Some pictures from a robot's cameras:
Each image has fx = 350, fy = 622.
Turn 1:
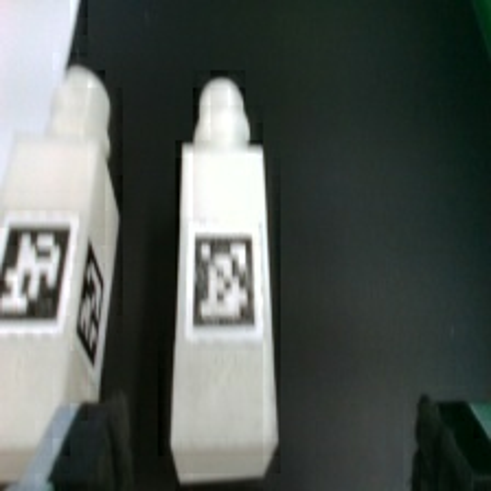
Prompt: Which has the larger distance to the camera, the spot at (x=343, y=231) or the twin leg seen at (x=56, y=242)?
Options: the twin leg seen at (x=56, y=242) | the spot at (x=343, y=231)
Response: the spot at (x=343, y=231)

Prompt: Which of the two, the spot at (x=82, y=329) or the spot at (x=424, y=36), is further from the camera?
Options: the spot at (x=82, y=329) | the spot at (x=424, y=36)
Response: the spot at (x=424, y=36)

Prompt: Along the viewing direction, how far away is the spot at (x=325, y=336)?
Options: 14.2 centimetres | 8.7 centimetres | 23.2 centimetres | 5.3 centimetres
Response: 14.2 centimetres

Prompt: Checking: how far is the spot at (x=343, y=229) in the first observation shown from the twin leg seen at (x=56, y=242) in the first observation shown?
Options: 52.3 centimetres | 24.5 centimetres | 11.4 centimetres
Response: 11.4 centimetres

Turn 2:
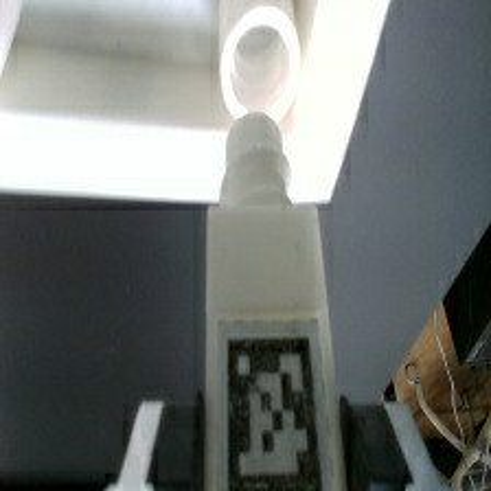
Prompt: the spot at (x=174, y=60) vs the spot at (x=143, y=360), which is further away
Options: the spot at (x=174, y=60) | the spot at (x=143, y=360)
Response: the spot at (x=143, y=360)

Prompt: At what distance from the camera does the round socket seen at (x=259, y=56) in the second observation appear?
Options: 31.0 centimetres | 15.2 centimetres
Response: 15.2 centimetres

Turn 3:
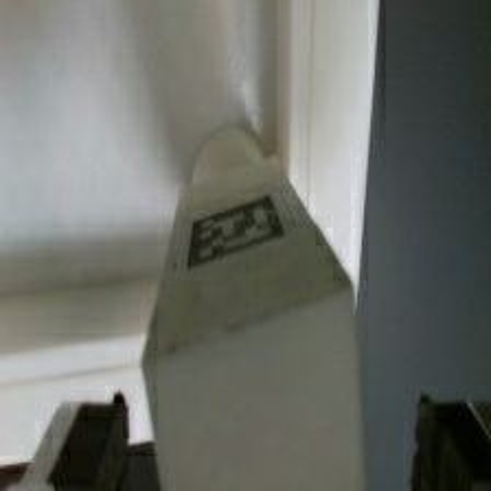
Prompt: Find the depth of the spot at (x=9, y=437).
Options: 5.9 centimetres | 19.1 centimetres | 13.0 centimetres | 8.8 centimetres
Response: 13.0 centimetres

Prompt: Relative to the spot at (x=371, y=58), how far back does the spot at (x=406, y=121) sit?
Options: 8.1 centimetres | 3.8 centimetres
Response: 3.8 centimetres

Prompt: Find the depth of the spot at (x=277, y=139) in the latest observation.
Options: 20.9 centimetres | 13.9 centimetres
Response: 13.9 centimetres

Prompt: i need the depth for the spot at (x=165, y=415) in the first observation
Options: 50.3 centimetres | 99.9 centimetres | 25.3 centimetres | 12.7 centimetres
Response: 12.7 centimetres

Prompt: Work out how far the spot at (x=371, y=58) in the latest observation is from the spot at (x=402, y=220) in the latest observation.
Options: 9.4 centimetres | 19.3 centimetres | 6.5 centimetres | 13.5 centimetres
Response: 6.5 centimetres

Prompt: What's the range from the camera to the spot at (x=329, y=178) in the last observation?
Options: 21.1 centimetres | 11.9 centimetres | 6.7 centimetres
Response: 11.9 centimetres

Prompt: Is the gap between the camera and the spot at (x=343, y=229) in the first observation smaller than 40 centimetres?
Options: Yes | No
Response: Yes

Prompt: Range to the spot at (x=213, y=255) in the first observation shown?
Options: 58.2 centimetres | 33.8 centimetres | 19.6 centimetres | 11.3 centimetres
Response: 11.3 centimetres

